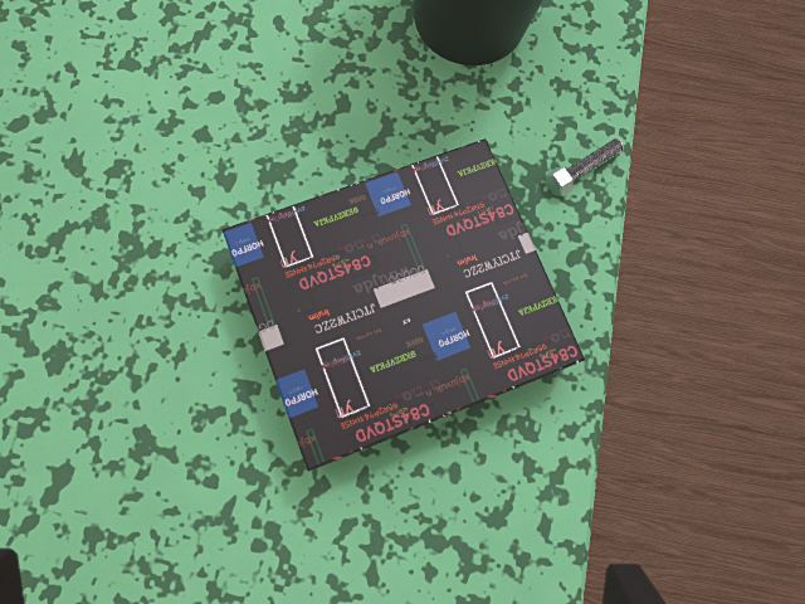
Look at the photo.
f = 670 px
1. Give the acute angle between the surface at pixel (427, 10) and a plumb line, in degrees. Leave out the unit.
6
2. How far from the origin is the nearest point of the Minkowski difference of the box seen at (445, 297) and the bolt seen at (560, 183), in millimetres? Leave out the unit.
24
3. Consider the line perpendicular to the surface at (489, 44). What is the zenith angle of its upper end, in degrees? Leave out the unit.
84
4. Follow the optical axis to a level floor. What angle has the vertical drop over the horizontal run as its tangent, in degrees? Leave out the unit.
77
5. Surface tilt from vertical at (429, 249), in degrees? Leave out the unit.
90
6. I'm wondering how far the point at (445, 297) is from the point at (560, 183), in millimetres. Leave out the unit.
69
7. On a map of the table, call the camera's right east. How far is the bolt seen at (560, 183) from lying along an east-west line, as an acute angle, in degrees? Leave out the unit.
33
